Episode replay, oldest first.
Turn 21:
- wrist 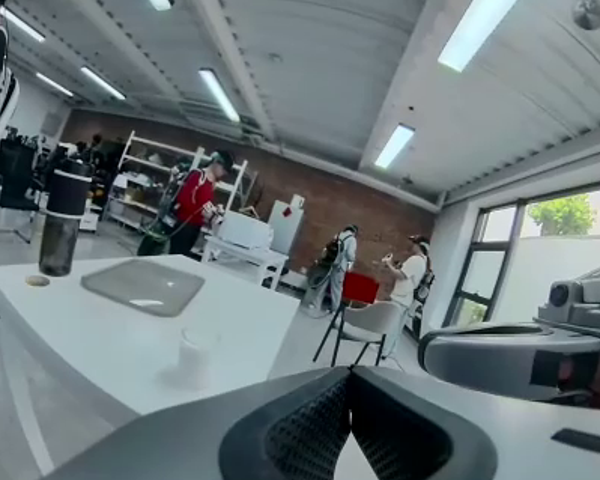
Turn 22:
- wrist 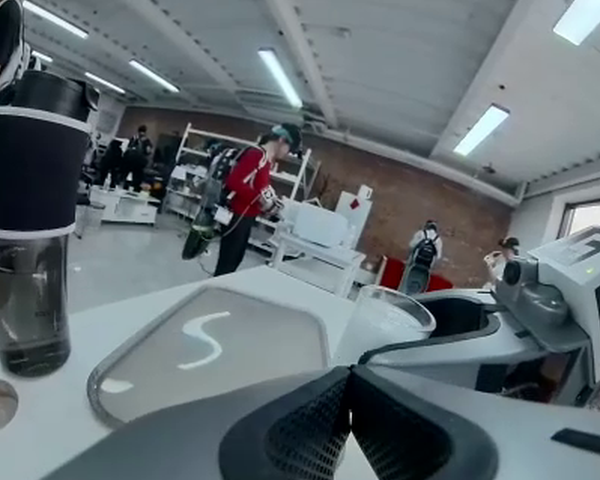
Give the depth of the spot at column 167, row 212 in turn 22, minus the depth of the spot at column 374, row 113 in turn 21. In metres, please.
2.17 m.
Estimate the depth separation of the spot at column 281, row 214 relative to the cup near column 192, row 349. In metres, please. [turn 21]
3.77 m.
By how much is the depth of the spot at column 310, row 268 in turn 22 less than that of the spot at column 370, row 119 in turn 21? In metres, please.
1.05 m.
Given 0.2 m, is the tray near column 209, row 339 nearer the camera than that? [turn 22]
No.
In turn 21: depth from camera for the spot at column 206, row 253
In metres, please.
1.95 m.
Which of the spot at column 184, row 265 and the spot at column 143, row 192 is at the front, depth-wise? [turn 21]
The spot at column 184, row 265.
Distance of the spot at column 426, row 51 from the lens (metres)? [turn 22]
1.67 m.
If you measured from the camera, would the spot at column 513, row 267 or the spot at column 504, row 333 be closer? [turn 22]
The spot at column 504, row 333.
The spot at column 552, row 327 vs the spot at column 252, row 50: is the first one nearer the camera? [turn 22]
Yes.
